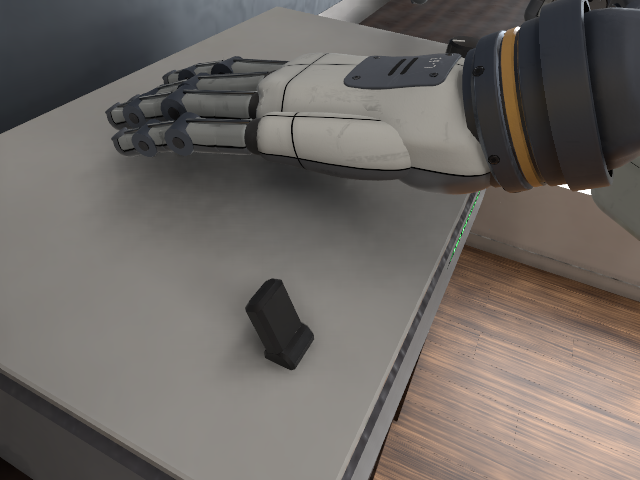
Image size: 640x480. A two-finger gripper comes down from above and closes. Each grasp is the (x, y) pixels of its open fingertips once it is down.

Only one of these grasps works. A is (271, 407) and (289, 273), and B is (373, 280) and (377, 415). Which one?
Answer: A

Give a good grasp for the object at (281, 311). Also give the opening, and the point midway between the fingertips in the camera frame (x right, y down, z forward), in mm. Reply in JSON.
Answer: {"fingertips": [[231, 313], [319, 351]], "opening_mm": 38, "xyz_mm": [-18, 35, 181]}

